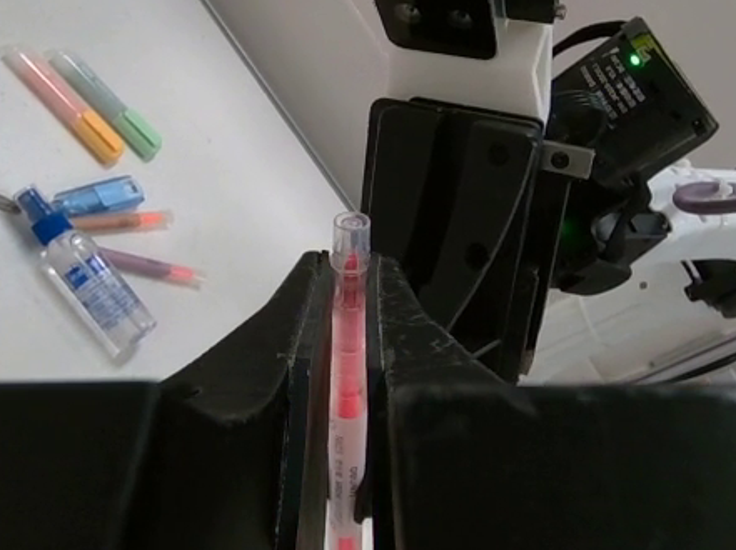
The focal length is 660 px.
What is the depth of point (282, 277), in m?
0.68
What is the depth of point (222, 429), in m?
0.04
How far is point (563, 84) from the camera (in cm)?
28.2
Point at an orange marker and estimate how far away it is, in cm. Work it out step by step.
Pixel: (25, 62)
Edge pixels: (10, 47), (118, 157)
Apparent span = sqrt((118 - 10)**2 + (157 - 47)**2) = 154 px
Real span ~ 12.3 cm
Depth = focal length * real span / apparent span = 660 * 12.3 / 154 = 52.7 cm
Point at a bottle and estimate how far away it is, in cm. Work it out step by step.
Pixel: (92, 285)
Edge pixels: (18, 192), (136, 342)
Apparent span = sqrt((136 - 18)**2 + (342 - 192)**2) = 191 px
Real span ~ 13.0 cm
Depth = focal length * real span / apparent span = 660 * 13.0 / 191 = 44.9 cm
